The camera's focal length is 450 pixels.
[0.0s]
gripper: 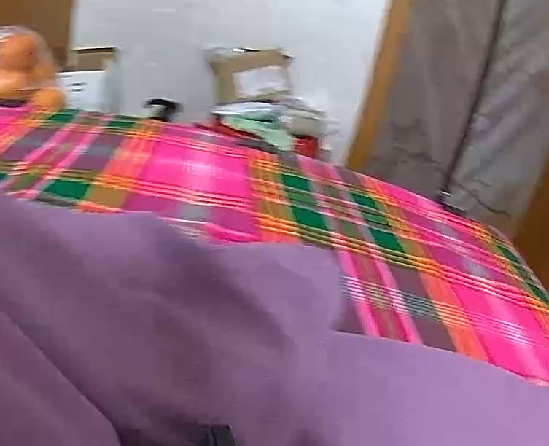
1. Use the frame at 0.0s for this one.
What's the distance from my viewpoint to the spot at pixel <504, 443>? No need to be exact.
approximately 19 centimetres
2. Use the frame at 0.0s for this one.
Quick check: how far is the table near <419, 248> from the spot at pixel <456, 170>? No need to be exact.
approximately 144 centimetres
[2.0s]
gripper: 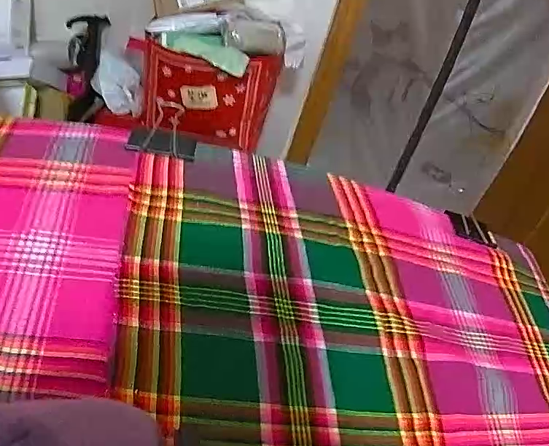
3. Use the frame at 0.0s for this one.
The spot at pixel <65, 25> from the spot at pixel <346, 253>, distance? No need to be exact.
approximately 132 centimetres
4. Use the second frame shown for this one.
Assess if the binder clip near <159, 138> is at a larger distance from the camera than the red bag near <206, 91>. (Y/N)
N
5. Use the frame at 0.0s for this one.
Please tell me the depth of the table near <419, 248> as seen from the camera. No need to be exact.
approximately 41 centimetres
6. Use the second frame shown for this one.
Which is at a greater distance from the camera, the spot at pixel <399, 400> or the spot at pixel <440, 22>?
the spot at pixel <440, 22>
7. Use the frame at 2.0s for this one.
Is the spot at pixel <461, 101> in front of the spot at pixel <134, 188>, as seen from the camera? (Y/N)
N
